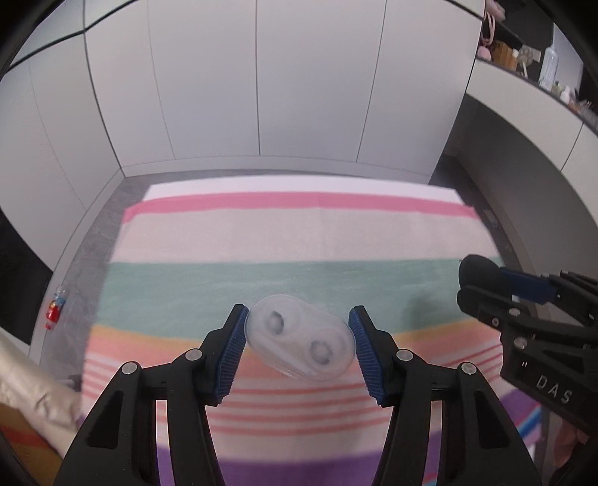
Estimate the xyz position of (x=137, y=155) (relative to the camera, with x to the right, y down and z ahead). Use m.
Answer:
(-0.895, -0.542, 0.973)

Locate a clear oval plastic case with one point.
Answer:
(300,337)

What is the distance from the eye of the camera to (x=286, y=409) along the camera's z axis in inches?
6.06

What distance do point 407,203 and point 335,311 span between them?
0.206m

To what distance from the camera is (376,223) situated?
278 millimetres

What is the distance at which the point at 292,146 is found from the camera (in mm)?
985

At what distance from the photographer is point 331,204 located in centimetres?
29.3

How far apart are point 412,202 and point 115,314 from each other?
41.6 cm

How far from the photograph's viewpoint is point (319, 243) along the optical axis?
25.4cm

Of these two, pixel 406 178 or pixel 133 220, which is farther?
pixel 406 178

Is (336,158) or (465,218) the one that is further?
(336,158)

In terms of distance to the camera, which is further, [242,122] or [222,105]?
[242,122]

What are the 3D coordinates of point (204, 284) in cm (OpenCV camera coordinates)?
(-9.3, 3.3, 21.7)

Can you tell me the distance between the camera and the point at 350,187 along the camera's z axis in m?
0.316

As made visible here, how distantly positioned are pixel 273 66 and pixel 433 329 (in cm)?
95.9

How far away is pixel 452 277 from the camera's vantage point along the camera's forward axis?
0.772 ft

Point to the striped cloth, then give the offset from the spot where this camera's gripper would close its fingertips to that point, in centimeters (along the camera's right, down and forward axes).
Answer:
[299,239], offset (0.3, -4.8, 12.5)

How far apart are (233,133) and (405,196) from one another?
2.916 ft

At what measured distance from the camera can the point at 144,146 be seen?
933 mm

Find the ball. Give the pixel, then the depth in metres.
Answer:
(478, 270), 0.108 metres
